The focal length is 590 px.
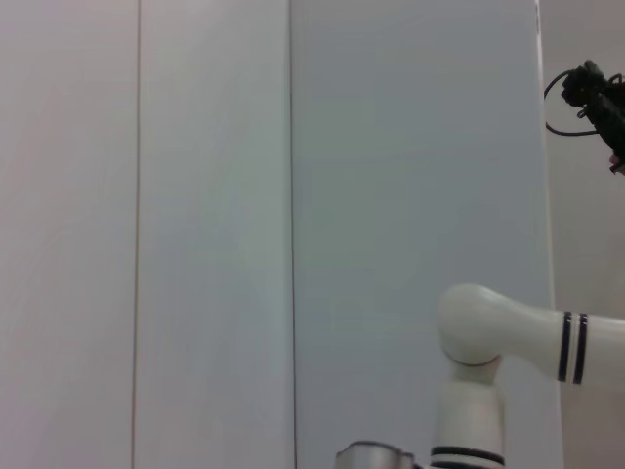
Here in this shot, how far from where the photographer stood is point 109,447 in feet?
1.857

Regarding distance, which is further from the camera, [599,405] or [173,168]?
[599,405]

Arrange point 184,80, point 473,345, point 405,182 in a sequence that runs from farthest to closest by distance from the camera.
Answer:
point 405,182 > point 184,80 > point 473,345

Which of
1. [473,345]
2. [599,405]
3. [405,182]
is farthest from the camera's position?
[599,405]

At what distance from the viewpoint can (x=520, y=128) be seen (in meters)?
0.837

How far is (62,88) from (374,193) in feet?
1.595

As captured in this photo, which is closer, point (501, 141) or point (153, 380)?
point (153, 380)

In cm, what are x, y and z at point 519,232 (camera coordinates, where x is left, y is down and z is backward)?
(-29.4, -0.7, -82.6)

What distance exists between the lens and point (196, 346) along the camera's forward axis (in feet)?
2.281

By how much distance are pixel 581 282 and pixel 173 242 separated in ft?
4.203

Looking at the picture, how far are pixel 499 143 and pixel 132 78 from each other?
50.6cm

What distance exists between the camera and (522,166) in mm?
832

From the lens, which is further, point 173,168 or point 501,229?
point 501,229

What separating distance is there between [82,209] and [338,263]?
0.440 metres

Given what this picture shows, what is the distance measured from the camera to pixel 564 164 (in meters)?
1.634

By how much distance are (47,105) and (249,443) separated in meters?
0.490

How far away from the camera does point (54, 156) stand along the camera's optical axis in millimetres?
526

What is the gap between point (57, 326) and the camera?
0.518 metres

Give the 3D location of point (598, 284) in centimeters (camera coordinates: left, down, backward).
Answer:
(-76.5, 12.5, -157.5)

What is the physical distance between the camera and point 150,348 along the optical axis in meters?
0.624

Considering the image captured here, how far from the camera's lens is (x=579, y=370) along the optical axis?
1.771ft

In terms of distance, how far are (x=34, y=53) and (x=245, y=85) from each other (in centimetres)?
35.8

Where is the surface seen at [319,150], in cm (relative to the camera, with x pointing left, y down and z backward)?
(-2.1, -13.5, -92.9)
